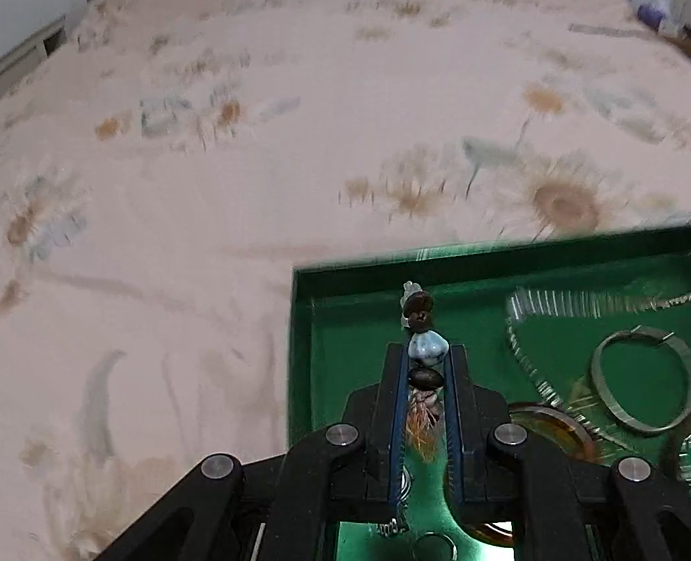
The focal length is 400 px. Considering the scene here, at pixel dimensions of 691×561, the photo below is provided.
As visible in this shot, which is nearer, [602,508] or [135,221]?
[602,508]

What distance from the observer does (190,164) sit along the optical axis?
0.362 metres

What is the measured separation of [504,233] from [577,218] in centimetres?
6.2

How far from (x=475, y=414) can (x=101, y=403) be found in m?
0.232

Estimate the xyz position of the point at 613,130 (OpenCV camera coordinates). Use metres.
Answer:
(0.278, -0.158, 0.336)

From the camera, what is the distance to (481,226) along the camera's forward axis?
0.865 ft

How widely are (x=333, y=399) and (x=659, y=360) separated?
19.3 cm

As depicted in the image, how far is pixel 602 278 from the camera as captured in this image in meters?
0.227

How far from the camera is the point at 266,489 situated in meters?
0.070

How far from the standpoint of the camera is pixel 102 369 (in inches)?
9.07

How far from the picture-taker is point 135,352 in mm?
236

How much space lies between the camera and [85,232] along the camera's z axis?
0.323m

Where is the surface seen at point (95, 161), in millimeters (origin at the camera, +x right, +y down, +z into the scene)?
(-310, -131, 406)

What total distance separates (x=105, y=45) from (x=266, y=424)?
1.136 meters

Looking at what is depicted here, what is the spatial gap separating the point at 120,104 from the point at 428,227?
0.526 meters

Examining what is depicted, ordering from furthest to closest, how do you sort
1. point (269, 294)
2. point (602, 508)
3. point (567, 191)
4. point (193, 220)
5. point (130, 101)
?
point (130, 101) → point (193, 220) → point (567, 191) → point (269, 294) → point (602, 508)

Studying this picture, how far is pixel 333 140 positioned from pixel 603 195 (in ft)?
0.791

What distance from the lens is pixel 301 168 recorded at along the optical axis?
334 mm

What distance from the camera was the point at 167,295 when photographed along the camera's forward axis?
0.262 meters

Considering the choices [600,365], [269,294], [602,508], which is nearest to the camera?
[602,508]

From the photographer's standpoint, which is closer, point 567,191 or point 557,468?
point 557,468

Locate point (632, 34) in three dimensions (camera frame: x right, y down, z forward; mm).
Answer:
(582, -521, 571)

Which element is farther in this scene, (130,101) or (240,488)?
(130,101)
